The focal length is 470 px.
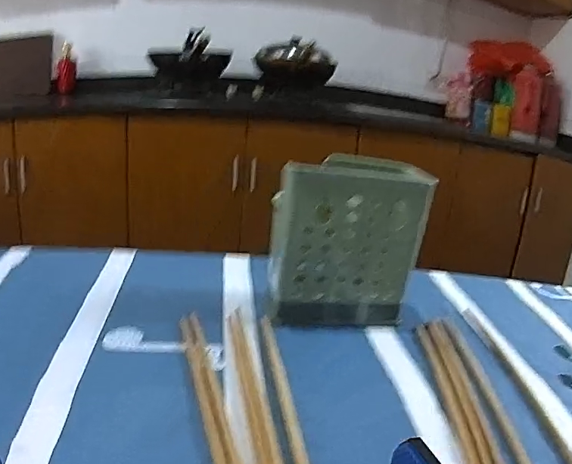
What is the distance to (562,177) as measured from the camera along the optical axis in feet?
5.785

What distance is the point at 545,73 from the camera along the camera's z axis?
74.86 inches

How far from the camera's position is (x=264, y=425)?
0.269m

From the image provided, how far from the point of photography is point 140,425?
0.256 metres

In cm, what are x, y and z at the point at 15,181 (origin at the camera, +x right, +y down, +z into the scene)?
(-87.0, -19.6, 134.8)

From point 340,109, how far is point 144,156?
2.232 ft

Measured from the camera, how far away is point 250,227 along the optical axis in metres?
1.575

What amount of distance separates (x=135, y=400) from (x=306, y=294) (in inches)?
6.98

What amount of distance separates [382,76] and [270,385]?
1.993 m

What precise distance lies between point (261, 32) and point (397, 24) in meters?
0.642

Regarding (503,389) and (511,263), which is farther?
(511,263)

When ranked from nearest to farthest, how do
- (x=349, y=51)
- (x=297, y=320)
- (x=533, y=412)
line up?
(x=533, y=412)
(x=297, y=320)
(x=349, y=51)

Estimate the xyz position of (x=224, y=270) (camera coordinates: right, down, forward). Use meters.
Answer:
(-0.067, 0.041, 0.505)

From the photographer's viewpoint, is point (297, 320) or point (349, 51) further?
point (349, 51)

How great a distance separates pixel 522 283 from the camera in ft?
2.003

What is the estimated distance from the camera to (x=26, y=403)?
25.4cm

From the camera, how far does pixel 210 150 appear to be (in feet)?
4.812

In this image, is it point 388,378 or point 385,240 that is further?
point 385,240

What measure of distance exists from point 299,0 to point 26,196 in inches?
54.86

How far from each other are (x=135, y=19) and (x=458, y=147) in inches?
54.21

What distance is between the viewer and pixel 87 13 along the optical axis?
1725mm

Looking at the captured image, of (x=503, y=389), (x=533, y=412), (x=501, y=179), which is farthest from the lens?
(x=501, y=179)

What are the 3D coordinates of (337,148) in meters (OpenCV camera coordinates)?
(0.178, -0.281, 1.550)
